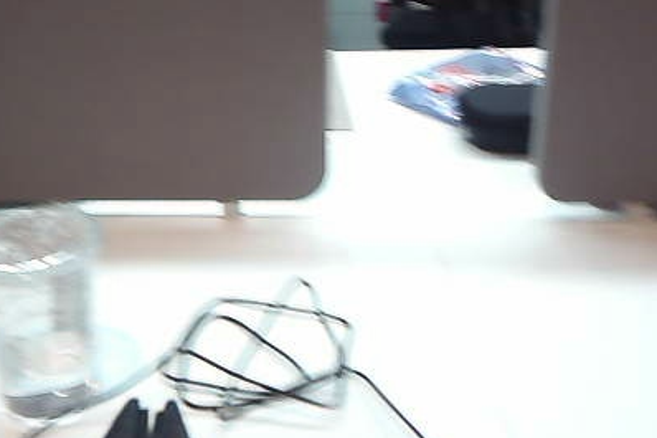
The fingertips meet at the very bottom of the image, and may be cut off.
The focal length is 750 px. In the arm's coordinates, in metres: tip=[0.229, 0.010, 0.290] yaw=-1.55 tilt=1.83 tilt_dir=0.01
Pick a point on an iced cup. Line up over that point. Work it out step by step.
Iced cup: at (32, 309)
Where the gripper would land: below the image
Gap right in the image ≈ -0.125 m
Gap up in the image ≈ 0.339 m
Image right, in the arm's axes = (cos(yaw), sin(yaw)) = (cos(-1.55), sin(-1.55)) = (0.021, -1.000)
Image up, in the arm's axes = (-sin(yaw), cos(yaw)) = (1.000, 0.021)
Move = gap right · image right + gap up · image up = -0.125 · (0.021, -1.000) + 0.339 · (1.000, 0.021) = (0.336, 0.132) m
New position = tip + move = (0.229, 0.010) + (0.336, 0.132) = (0.565, 0.142) m
Length of the move = √(0.336² + 0.132²) = 0.361 m
Lined up already (within 0.02 m)? 0.361 ≥ 0.02, so no
